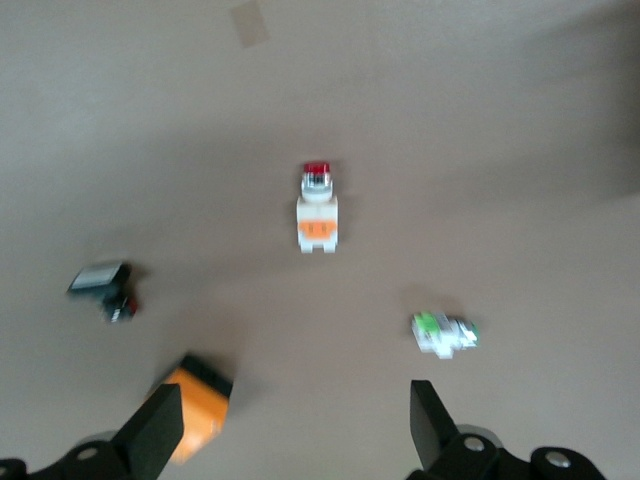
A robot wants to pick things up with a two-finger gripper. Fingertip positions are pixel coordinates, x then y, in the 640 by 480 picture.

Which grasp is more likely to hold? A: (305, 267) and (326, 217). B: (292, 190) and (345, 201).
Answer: B

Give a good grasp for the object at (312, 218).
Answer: [[287, 204], [347, 204]]

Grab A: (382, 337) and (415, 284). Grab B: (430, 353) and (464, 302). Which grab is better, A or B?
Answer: B

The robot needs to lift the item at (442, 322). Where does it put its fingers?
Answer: [[404, 323], [480, 328]]

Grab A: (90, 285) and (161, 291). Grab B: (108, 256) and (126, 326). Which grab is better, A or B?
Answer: B

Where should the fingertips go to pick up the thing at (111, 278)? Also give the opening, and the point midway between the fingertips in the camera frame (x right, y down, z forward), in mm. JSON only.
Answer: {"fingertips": [[100, 262], [122, 323]], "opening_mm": 74, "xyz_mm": [-220, 52, 402]}

